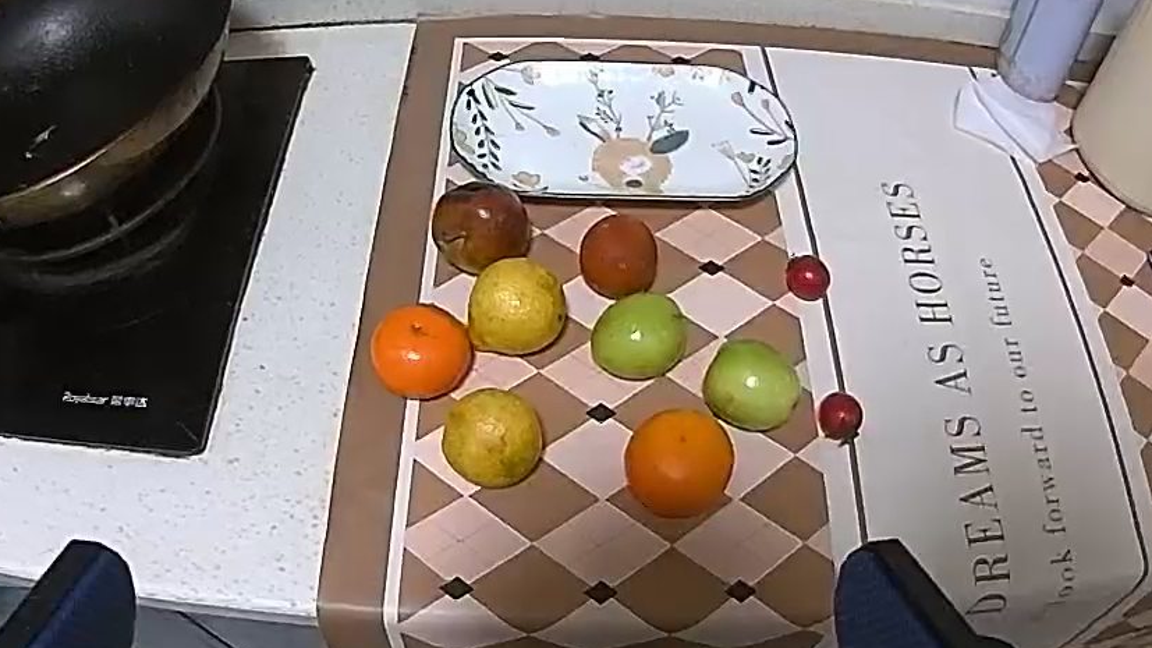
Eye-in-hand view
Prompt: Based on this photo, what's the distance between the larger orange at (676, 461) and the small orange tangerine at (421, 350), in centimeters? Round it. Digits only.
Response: 17

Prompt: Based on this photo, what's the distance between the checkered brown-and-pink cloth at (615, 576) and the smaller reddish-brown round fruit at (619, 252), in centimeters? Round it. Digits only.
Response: 21

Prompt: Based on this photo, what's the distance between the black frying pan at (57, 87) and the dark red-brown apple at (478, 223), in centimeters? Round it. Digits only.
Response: 41

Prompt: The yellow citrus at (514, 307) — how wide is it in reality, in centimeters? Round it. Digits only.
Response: 6

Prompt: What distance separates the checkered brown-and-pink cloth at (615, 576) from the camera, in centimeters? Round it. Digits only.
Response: 48

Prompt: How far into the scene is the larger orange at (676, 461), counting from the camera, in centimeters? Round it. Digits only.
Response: 47

